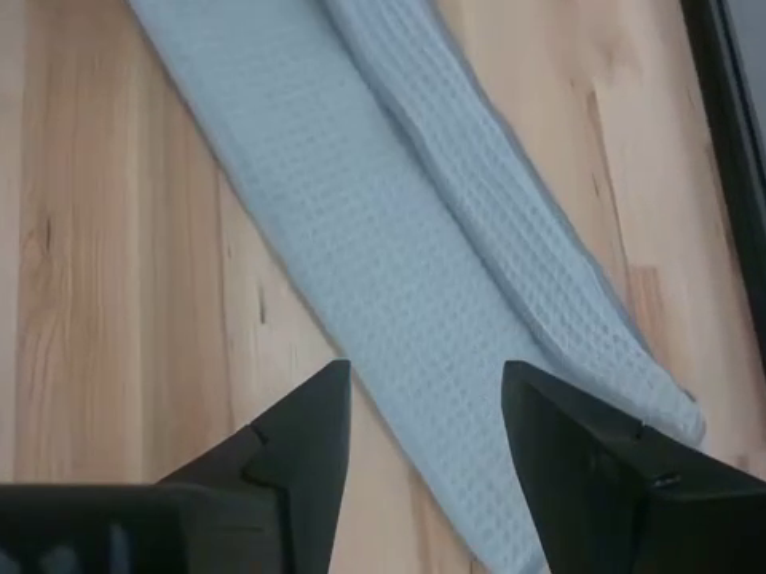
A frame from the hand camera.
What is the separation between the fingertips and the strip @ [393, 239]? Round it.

The strip @ [393, 239] is 0.15 m away.

